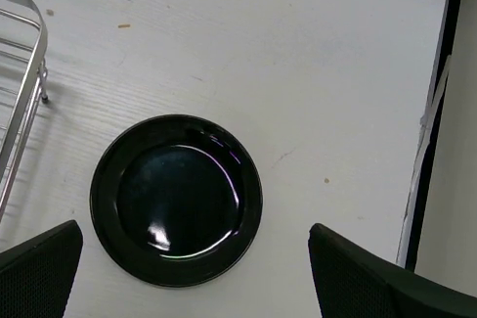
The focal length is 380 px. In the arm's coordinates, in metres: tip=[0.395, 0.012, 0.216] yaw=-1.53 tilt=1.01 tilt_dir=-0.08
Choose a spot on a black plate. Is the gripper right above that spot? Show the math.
Black plate: at (176, 192)
Where the gripper would land: (162, 231)
Offset right in the image ≈ 0.012 m
Offset up in the image ≈ 0.035 m
Image right, in the arm's axes = (cos(yaw), sin(yaw)) = (cos(-1.53), sin(-1.53)) = (0.041, -0.999)
Image up, in the arm's axes = (-sin(yaw), cos(yaw)) = (0.999, 0.041)
Move = offset right × image right + offset up × image up = 0.012 × (0.041, -0.999) + 0.035 × (0.999, 0.041) = (0.035, -0.011) m
New position = tip + move = (0.395, 0.012) + (0.035, -0.011) = (0.430, 0.001) m
Distance to move = √(0.035² + (-0.011)²) = 0.037 m
Lined up (within 0.02 m)? 0.037 ≥ 0.02, so no
